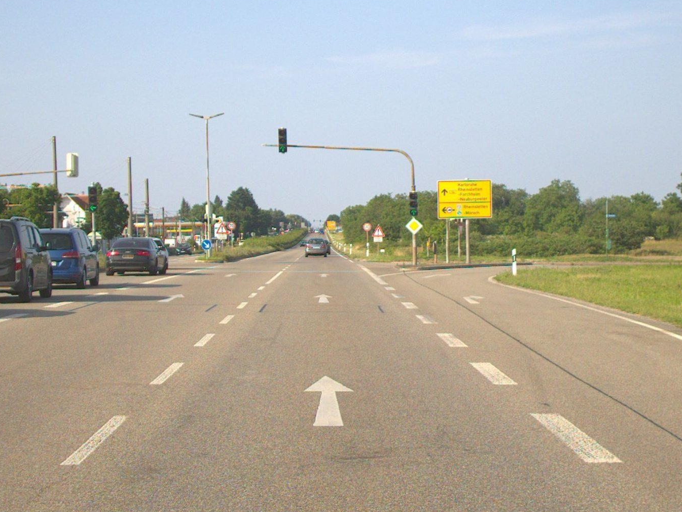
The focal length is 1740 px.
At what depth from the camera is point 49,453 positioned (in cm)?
1176

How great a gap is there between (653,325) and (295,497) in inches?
759

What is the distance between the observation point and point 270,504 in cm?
965

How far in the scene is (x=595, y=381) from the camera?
17570 mm

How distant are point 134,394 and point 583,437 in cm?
485

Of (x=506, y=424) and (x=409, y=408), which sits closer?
(x=506, y=424)

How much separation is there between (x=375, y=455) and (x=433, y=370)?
7.47 meters

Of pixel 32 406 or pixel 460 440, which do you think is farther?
pixel 32 406

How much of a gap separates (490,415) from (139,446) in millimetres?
3314

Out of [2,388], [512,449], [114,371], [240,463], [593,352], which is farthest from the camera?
[593,352]

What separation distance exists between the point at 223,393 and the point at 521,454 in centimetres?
493

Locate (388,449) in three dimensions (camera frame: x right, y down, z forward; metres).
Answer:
(0.33, 1.33, 12.05)

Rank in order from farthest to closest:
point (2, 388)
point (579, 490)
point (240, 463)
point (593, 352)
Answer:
point (593, 352), point (2, 388), point (240, 463), point (579, 490)

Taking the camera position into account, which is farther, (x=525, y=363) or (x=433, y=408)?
(x=525, y=363)

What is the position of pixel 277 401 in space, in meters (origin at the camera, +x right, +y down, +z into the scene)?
(-0.56, 1.27, 15.32)

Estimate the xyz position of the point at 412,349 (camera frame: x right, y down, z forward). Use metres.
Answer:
(0.92, 1.20, 22.44)

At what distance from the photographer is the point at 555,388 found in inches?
667

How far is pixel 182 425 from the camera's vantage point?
13.4 m

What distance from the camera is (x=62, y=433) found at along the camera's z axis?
42.3ft

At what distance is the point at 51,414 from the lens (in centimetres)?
1419

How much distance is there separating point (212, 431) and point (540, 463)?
2.88 meters

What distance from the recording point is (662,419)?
1396 cm

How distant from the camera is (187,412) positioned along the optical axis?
47.1ft
